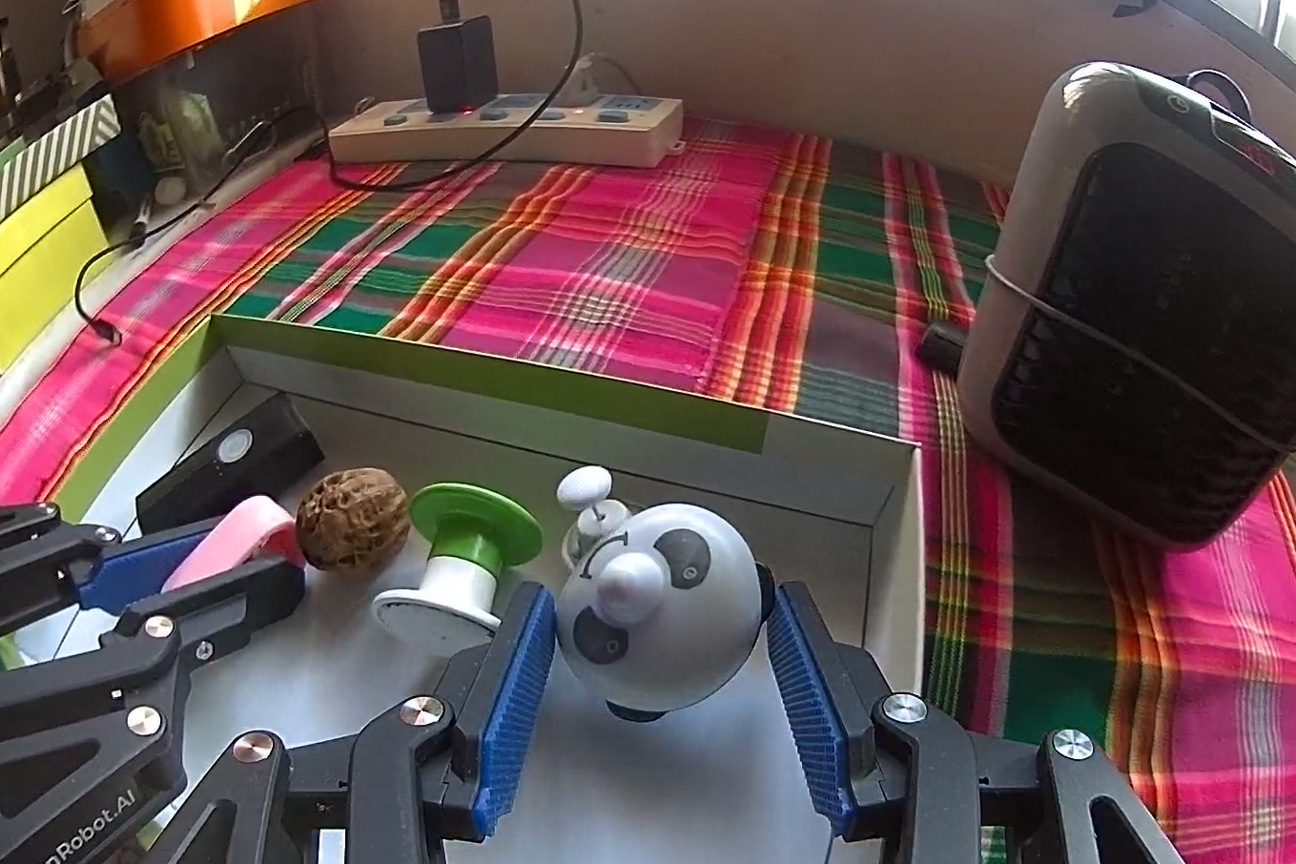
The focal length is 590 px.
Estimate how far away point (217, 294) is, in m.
0.239
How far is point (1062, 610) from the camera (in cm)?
13.4
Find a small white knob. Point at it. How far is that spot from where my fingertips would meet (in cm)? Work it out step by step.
Where the fingertips would meet: at (659, 610), depth: about 12.9 cm
Small white knob: at (629, 586), depth: about 10.7 cm
Forward = object depth - fingertip depth = 10.7 - 12.9 = -2.2 cm
Right of the fingertips: about -0.6 cm
Down from the fingertips: about -1.1 cm
Distance = sqrt(forward^2 + right^2 + down^2) = sqrt((-2.2)^2 + (-0.6)^2 + (-1.1)^2) = 2.5 cm
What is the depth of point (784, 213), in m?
0.279
